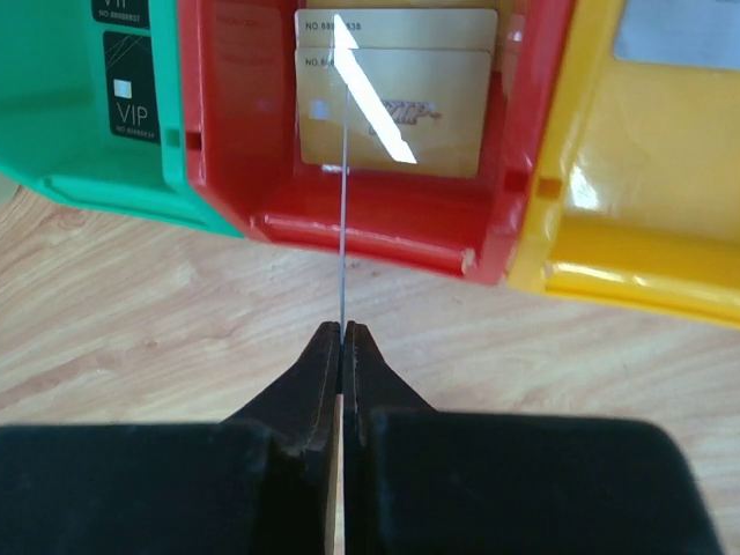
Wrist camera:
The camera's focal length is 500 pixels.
camera depth of point (x=112, y=304) = 0.33 m
real distance point (x=479, y=350) to point (x=112, y=304) = 0.24 m
measured depth of point (x=445, y=44) = 0.20 m
range point (x=353, y=361) to point (x=31, y=217) = 0.31 m
measured distance point (x=287, y=110) to point (x=445, y=44) = 0.07 m
